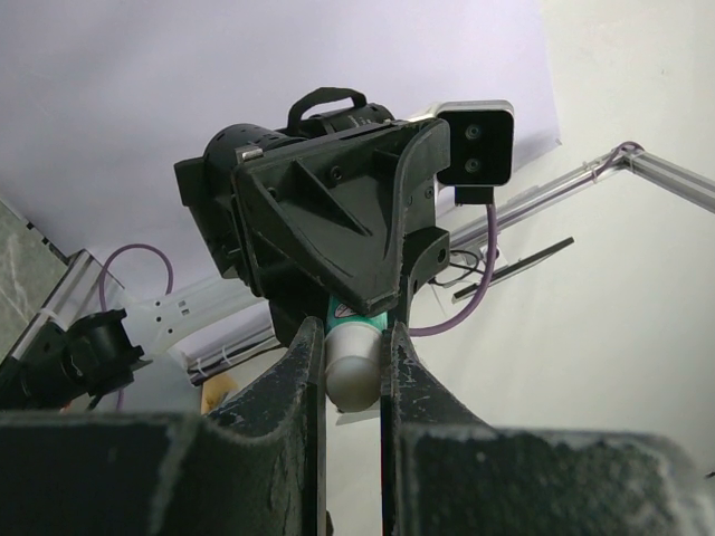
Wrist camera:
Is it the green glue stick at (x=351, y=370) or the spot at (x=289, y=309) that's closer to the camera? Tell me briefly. Should be the green glue stick at (x=351, y=370).
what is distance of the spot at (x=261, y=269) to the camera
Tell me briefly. Depth: 20.7 centimeters.
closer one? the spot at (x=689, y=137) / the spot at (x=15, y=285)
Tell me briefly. The spot at (x=15, y=285).
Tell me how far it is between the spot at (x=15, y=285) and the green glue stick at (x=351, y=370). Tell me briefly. About 70.8 centimeters, straight-line.
